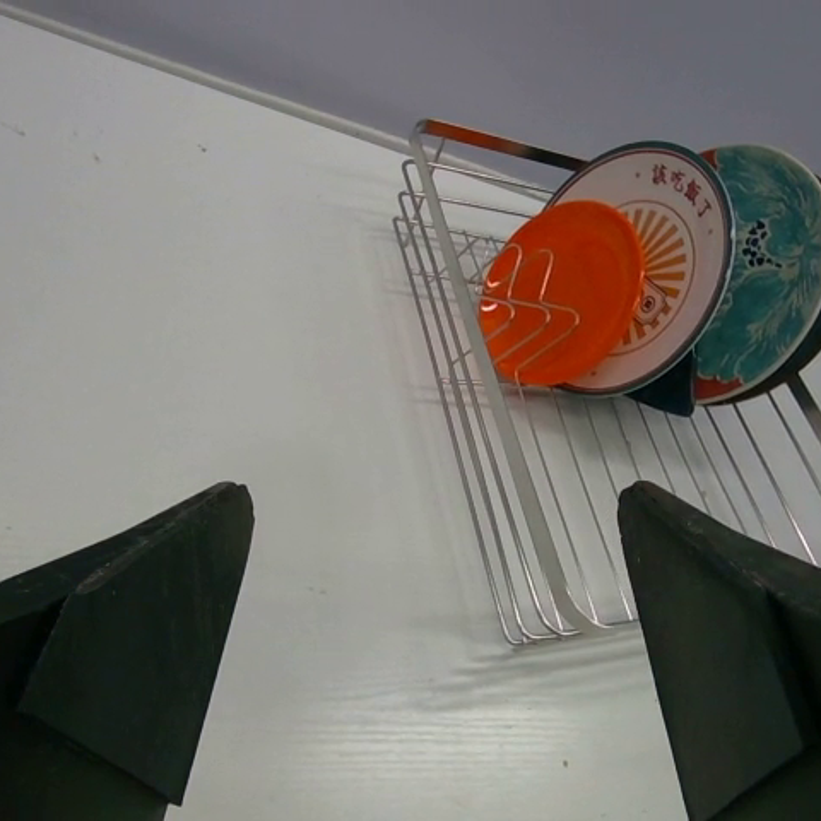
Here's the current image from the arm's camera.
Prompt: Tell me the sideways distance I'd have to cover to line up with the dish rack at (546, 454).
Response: 7.4 cm to the right

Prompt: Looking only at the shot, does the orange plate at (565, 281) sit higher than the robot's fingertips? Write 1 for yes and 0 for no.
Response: 1

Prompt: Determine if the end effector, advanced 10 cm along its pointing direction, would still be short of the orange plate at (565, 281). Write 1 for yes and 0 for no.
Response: 1

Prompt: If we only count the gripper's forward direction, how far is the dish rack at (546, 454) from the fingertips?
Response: 23.2 cm

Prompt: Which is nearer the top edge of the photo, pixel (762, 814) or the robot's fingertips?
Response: the robot's fingertips

